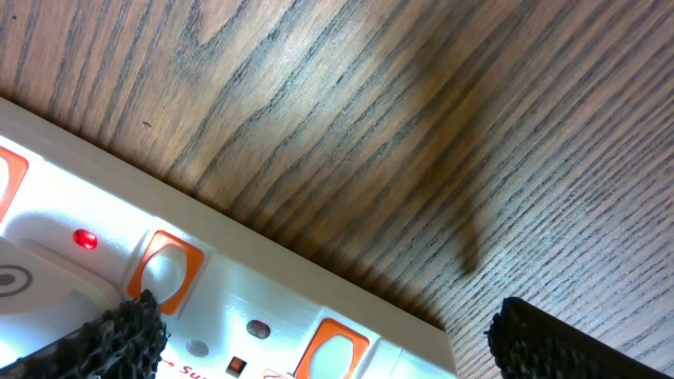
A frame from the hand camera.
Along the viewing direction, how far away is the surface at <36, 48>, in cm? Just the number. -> 10.2
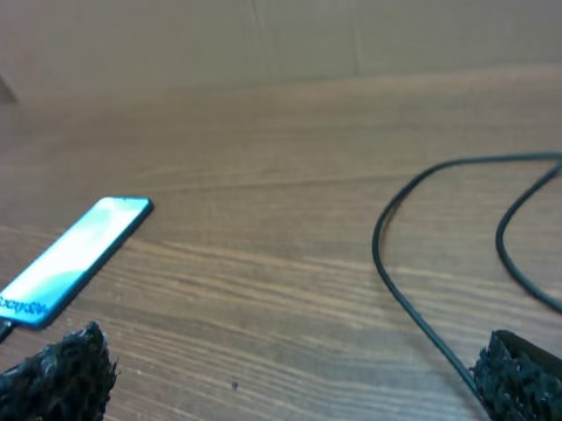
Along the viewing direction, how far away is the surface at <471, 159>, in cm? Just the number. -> 34.7
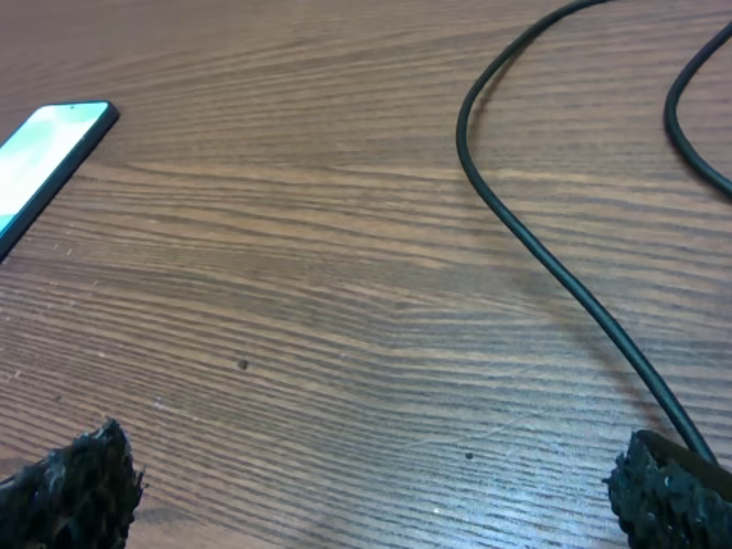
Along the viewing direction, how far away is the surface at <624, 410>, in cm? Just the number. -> 14.7
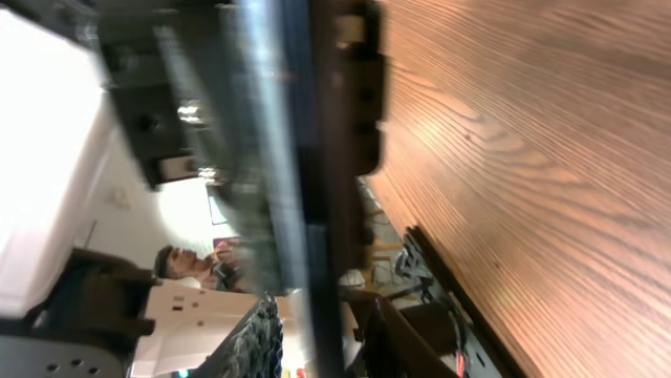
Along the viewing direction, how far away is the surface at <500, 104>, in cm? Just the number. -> 33.9
